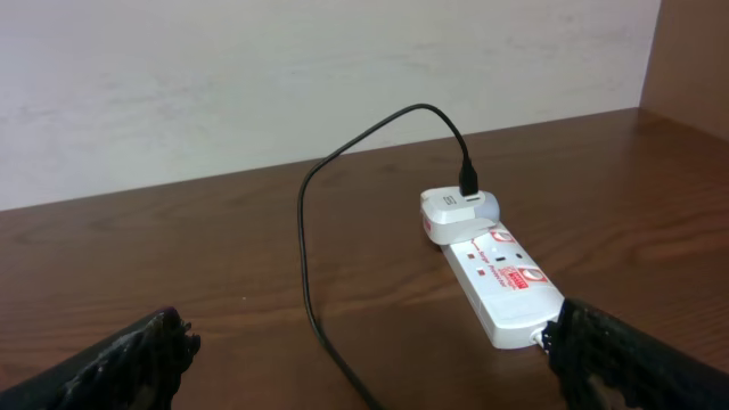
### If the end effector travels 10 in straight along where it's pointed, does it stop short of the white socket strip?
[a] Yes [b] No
[b]

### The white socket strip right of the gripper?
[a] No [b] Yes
[b]

